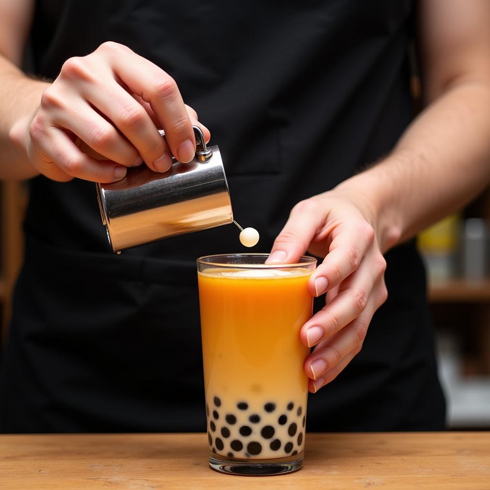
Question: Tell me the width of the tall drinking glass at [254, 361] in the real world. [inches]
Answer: 2.7 in

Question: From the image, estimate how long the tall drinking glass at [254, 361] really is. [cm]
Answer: 14.8 cm

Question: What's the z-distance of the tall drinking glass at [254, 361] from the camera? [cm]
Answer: 72.2 cm

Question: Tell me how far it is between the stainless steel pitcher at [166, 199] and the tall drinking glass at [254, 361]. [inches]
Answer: 4.9 in

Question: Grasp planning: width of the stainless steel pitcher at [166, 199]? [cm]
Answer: 7.0 cm

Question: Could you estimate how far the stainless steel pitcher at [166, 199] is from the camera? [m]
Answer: 0.722 m

